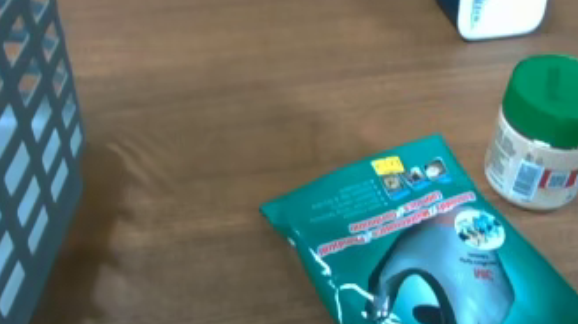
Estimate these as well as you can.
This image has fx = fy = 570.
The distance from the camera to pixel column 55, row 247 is 34.3 centimetres.
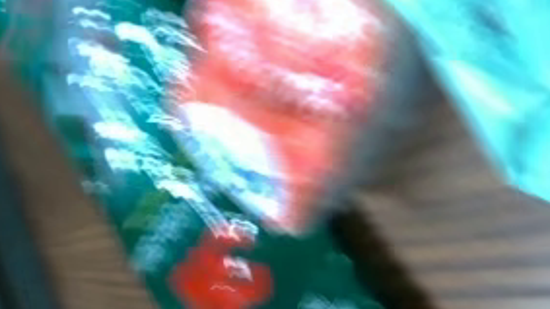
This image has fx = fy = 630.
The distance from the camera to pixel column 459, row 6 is 11.2 centimetres.
